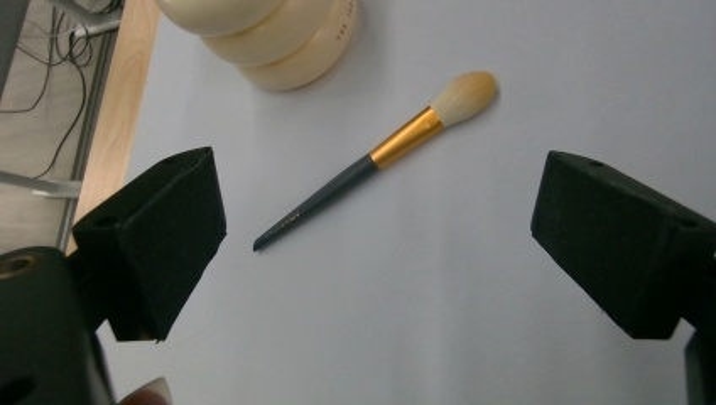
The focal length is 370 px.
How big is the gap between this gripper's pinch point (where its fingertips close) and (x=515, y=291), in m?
0.119

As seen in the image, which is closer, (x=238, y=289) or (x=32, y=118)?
(x=238, y=289)

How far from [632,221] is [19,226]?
198.3 cm

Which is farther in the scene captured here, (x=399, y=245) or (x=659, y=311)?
(x=399, y=245)

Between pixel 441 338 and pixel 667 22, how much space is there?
20.0 centimetres

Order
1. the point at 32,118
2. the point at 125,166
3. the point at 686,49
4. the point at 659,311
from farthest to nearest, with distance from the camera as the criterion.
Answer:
the point at 32,118, the point at 125,166, the point at 686,49, the point at 659,311

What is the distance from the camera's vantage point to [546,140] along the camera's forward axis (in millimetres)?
196

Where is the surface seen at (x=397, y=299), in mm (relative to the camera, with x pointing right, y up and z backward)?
(23, -55, -208)

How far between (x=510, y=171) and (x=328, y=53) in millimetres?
140

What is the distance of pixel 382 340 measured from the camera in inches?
8.13

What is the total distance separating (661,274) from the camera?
6.4cm

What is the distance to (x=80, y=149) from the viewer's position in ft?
4.667

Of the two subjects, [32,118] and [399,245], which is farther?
[32,118]

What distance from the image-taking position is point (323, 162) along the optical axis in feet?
0.816

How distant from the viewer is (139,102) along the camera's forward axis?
37.6 centimetres

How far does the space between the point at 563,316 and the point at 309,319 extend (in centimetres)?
14.0

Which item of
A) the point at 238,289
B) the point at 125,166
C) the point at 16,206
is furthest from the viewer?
the point at 16,206

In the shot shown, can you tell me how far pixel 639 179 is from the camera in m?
0.176

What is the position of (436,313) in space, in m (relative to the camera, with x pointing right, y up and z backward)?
(0.043, -0.060, -0.198)

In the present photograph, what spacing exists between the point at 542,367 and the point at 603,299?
0.120m

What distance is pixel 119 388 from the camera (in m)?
0.274

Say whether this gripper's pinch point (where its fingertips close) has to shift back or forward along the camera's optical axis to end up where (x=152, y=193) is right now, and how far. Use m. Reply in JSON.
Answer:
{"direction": "back", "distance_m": 0.036}

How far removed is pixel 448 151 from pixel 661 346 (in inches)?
5.32

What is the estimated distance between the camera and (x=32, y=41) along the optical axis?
5.810 feet

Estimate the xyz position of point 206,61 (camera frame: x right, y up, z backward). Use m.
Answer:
(-0.132, 0.124, -0.319)

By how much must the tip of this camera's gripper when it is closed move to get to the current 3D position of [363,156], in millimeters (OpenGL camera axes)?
(-1, 26, -130)

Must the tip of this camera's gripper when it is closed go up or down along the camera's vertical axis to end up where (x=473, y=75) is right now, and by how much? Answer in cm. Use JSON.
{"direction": "up", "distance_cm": 6.7}
